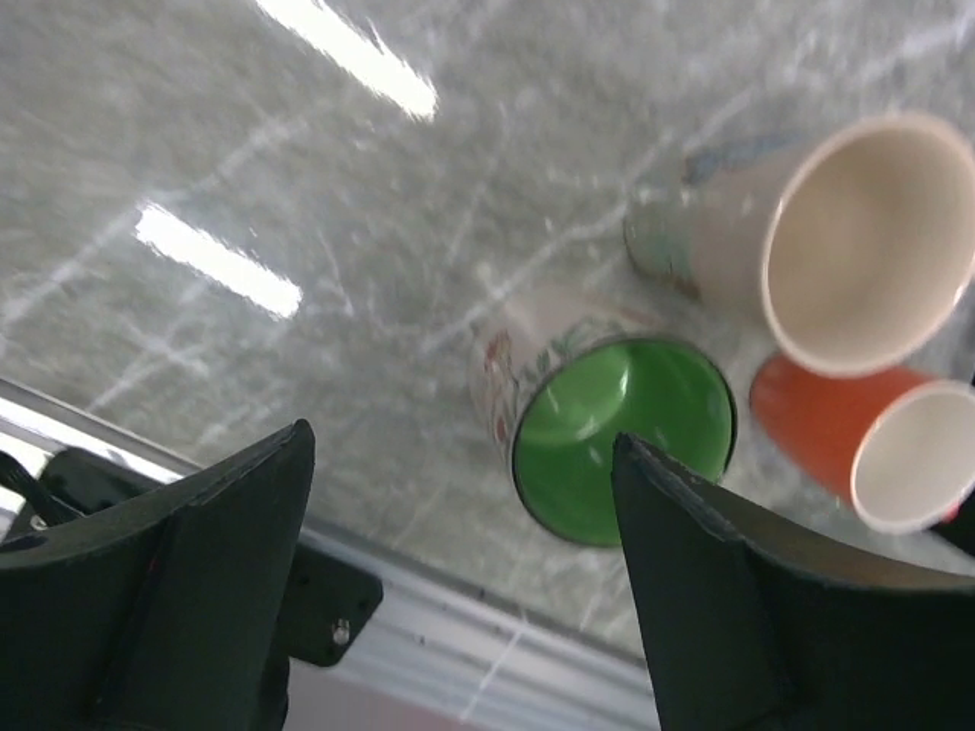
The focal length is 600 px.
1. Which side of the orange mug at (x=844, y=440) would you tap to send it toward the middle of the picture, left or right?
right
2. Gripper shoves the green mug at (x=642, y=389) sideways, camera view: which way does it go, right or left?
right
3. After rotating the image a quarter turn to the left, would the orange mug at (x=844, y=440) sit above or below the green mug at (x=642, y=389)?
above
